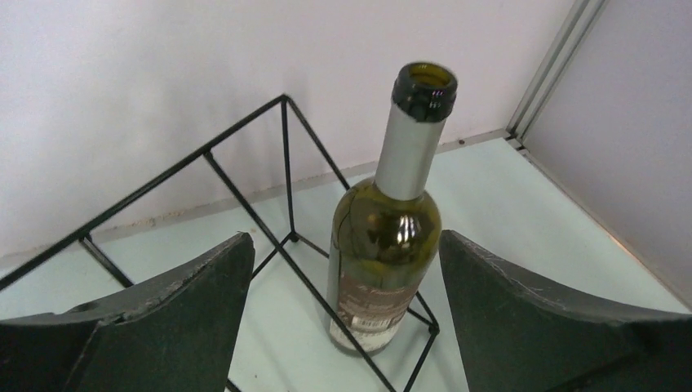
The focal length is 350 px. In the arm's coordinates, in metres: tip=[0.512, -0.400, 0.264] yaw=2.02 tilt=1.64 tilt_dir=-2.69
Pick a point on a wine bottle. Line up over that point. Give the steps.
Wine bottle: pixel (383, 245)
Going straight down, the gripper lands: below the image
Gap right in the image: about 0.029 m
Gap up in the image: about 0.036 m
Image right, in the arm's axes = (cos(yaw), sin(yaw)) = (cos(2.02), sin(2.02)) = (-0.434, 0.901)
Image up, in the arm's axes = (-sin(yaw), cos(yaw)) = (-0.901, -0.434)
Move = gap right * image right + gap up * image up = 0.029 * (-0.434, 0.901) + 0.036 * (-0.901, -0.434) = (-0.045, 0.011) m
Target = tip + move = (0.512, -0.400) + (-0.045, 0.011) = (0.467, -0.389) m
Length of the move = sqrt((-0.045)^2 + 0.011^2) = 0.046 m
Already lined up (within 0.02 m)? 0.046 >= 0.02, so no
